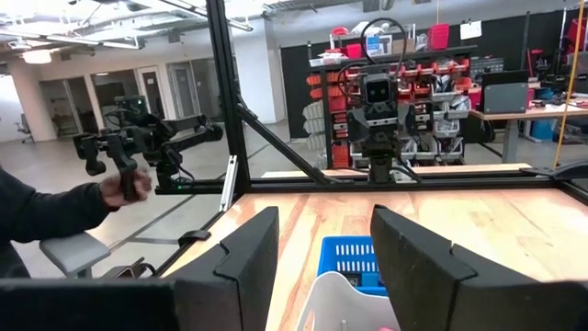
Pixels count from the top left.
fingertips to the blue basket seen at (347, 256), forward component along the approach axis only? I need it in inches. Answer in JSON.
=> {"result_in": 9.8}
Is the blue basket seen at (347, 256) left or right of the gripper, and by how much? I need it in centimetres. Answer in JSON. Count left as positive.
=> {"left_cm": -6.2}
